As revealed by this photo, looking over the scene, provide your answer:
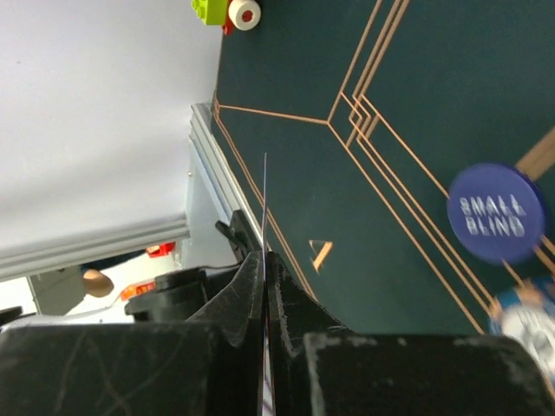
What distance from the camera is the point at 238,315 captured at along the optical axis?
0.274 ft

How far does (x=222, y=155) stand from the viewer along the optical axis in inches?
20.29

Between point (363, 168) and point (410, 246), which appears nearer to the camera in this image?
point (410, 246)

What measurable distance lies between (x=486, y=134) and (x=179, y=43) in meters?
0.419

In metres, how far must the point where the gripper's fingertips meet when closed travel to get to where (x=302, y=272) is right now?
0.233

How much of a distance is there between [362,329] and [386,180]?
5.07 inches

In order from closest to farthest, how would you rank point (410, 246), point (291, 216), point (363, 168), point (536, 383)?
point (536, 383) < point (410, 246) < point (363, 168) < point (291, 216)

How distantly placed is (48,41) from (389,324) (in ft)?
1.495

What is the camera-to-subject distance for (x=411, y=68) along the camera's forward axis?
0.209 metres

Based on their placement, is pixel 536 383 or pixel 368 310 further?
pixel 368 310

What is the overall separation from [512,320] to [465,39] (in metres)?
0.129

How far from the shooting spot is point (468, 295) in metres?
0.205

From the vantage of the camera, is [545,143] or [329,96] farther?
[329,96]

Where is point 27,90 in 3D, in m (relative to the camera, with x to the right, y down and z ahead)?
(-0.304, -0.143, 0.448)

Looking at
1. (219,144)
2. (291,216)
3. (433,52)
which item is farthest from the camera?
(219,144)

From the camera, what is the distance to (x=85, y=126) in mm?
524

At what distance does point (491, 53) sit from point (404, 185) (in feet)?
0.279

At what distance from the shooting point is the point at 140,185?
2.184ft

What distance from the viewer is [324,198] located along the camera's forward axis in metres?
0.312

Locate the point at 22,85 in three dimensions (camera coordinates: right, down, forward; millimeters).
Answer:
(-305, -147, 441)

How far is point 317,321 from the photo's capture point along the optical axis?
80 millimetres

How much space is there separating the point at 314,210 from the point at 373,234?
0.248ft

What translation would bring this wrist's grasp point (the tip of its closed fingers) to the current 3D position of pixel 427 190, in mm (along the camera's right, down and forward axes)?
(90, -38, 69)

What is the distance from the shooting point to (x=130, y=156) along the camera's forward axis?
602mm

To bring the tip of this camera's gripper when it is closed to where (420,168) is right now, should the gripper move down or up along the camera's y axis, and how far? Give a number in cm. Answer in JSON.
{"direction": "up", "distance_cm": 5.1}

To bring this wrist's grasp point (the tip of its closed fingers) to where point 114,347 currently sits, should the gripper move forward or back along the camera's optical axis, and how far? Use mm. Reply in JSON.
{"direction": "back", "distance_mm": 116}

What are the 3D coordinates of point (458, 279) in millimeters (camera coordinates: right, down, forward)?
(100, 40, 209)
